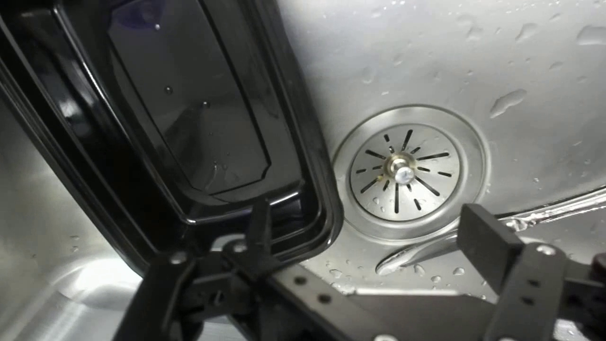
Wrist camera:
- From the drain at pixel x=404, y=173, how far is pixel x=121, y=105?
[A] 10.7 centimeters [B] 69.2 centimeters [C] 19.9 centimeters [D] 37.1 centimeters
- [C]
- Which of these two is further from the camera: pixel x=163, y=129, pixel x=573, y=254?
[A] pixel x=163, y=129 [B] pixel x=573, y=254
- [B]
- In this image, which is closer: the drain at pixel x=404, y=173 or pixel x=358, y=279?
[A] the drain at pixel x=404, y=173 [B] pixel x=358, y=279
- [A]
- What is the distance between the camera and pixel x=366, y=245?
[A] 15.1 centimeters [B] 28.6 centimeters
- [B]
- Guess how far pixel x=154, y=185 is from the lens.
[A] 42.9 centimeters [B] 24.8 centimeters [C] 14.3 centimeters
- [B]
